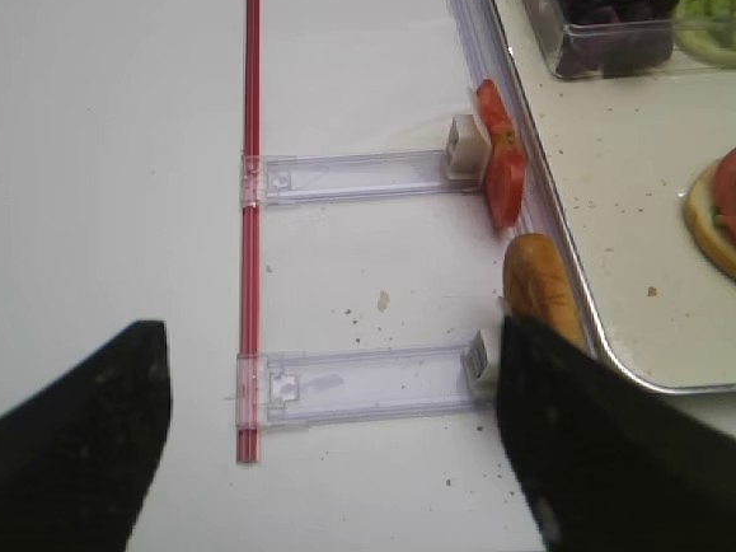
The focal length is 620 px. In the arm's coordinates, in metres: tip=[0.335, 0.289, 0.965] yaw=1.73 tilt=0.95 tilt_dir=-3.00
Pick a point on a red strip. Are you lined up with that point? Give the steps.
Red strip: pixel (248, 345)
Where the gripper would land if it went straight down: (325, 518)
Offset right in the image ≈ -0.042 m
Offset up in the image ≈ 0.088 m
Image right, in the arm's axes = (cos(yaw), sin(yaw)) = (cos(1.73), sin(1.73)) = (-0.159, 0.987)
Image up, in the arm's axes = (-sin(yaw), cos(yaw)) = (-0.987, -0.159)
Move = offset right × image right + offset up × image up = -0.042 × (-0.159, 0.987) + 0.088 × (-0.987, -0.159) = (-0.080, -0.055) m
New position = tip + move = (0.335, 0.289) + (-0.080, -0.055) = (0.255, 0.234) m
Length of the move = √((-0.080)² + (-0.055)²) = 0.097 m
Lined up (within 0.02 m)? 0.097 ≥ 0.02, so no
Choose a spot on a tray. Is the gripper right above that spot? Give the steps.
Tray: pixel (624, 144)
Where the gripper would land if it went straight down: (325, 518)
Offset right in the image ≈ 0.200 m
Offset up in the image ≈ 0.221 m
Image right, in the arm's axes = (cos(yaw), sin(yaw)) = (cos(1.73), sin(1.73)) = (-0.159, 0.987)
Image up, in the arm's axes = (-sin(yaw), cos(yaw)) = (-0.987, -0.159)
Move = offset right × image right + offset up × image up = 0.200 × (-0.159, 0.987) + 0.221 × (-0.987, -0.159) = (-0.250, 0.162) m
New position = tip + move = (0.335, 0.289) + (-0.250, 0.162) = (0.085, 0.451) m
Length of the move = √((-0.250)² + 0.162²) = 0.298 m
Lined up (within 0.02 m)? 0.298 ≥ 0.02, so no
